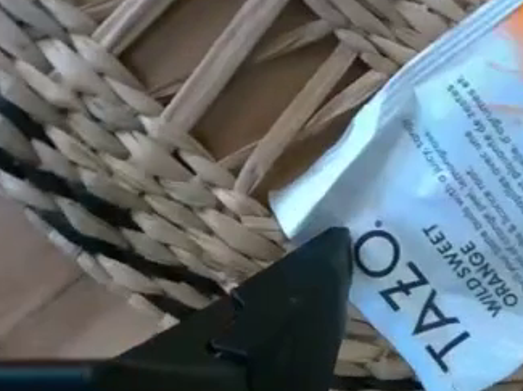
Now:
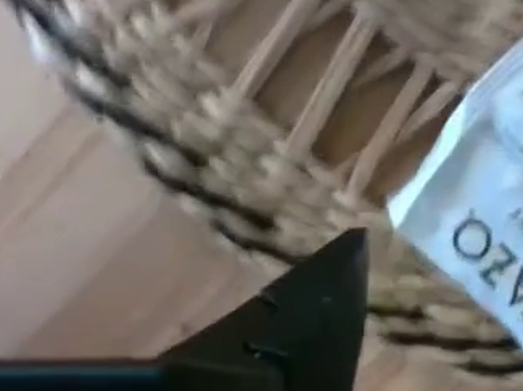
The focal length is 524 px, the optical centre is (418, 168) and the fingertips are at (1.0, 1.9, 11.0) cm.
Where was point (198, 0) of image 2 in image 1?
out of view
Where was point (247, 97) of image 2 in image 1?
[109, 53]
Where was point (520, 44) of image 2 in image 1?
[456, 29]
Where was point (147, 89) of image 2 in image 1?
out of view
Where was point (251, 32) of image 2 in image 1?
out of view
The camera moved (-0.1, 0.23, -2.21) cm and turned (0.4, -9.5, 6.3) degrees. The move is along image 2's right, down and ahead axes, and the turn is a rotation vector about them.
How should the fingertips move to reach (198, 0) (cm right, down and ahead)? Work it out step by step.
Same point in image 1: out of view, so can't triangulate
Depth ~ 12.3 cm
Right of the camera = (x - centre x) * depth / focal length = (198 - 418) * 12.3 / 524 = -5.2 cm
Down from the camera = (y - centre y) * depth / focal length = (0 - 168) * 12.3 / 524 = -3.9 cm
Offset = (right, down, depth) - fingertips = (-5.2, -3.9, 12.3) - (1.0, 1.9, 11.0) = (-6.2, -5.8, 1.3) cm
Between the fingers? no
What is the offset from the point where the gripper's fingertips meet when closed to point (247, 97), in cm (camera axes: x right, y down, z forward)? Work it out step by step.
Same point in image 1: (109, 53)
Lens distortion: small
With the camera's turn undone = (109, 53) rotated by (-0.4, 9.5, -6.3) degrees = (207, 93)
Shift in x = 207 - 247 = -40 px
Pixels from centre = 207 - 418 = -211 px
Depth = (focal length * move right - pixels from centre * move ahead) / shift = (524 * (-0.1) - (-211) * (-2.21)) / (-40) = (-52.4 - 466.31) / (-40) = -518.71 / (-40) = 13.0 cm
Right of the camera = (x - centre x) * depth / focal length = (247 - 418) * 13.0 / 524 = -4.2 cm
Down from the camera = (y - centre y) * depth / focal length = (97 - 168) * 13.0 / 524 = -1.8 cm
Offset = (right, down, depth) - fingertips = (-4.2, -1.8, 13.0) - (1.0, 1.9, 11.0) = (-5.2, -3.7, 2.0) cm
Between the fingers? no
